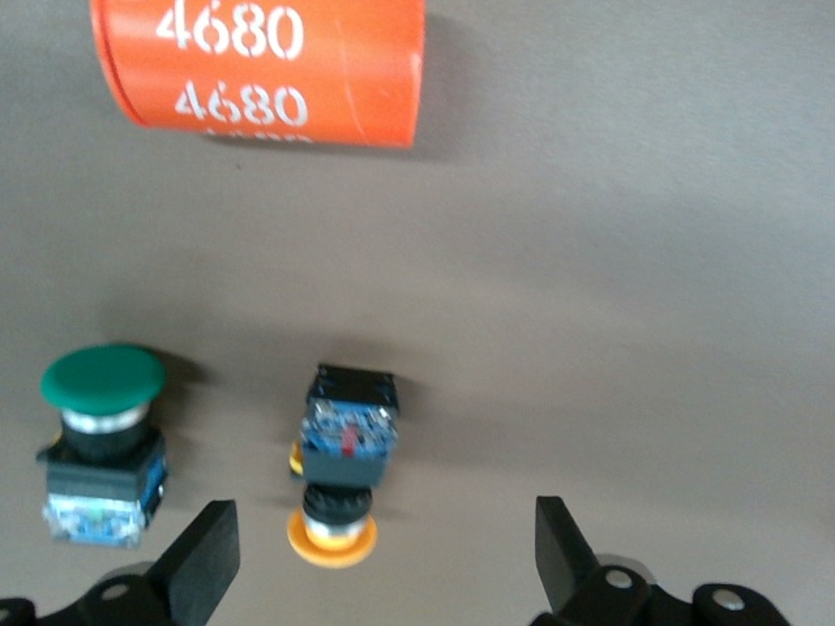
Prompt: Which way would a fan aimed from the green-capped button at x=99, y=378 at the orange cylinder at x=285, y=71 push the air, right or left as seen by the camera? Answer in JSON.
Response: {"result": "right"}

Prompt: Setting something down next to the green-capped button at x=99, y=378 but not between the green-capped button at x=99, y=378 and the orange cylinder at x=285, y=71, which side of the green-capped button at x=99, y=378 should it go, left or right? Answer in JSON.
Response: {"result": "left"}

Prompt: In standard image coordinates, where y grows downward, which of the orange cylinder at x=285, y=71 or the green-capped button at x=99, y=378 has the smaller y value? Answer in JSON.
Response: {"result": "the orange cylinder"}

